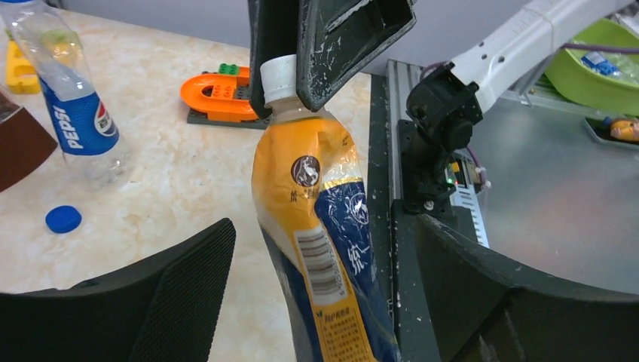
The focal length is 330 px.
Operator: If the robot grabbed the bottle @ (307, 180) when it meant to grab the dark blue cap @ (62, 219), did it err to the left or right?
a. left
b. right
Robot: b. right
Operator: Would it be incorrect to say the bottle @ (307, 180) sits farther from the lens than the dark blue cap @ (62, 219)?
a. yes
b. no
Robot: a. yes
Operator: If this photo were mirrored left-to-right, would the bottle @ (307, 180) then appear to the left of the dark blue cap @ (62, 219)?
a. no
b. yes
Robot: b. yes
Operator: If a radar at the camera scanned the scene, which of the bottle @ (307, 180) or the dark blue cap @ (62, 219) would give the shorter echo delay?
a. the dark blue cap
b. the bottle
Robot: b. the bottle
